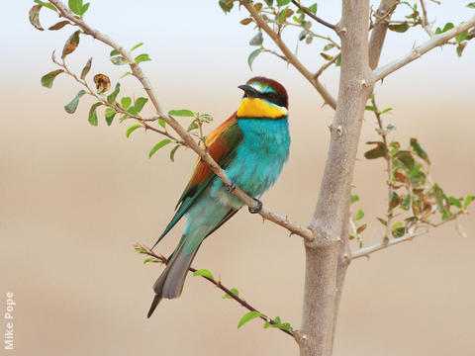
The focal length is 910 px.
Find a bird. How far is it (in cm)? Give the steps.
Position in the image: (242, 167)
Edges: (147, 315), (282, 86)
Span in pixels = sqrt((282 - 147)^2 + (315 - 86)^2) = 266 px
Real span: about 24.5 cm
Depth = focal length * real span / span in pixels = 910 * 24.5 / 266 = 83.8 cm
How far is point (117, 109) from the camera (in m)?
0.593
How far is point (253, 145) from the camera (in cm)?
83.6
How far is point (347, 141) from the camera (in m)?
0.611
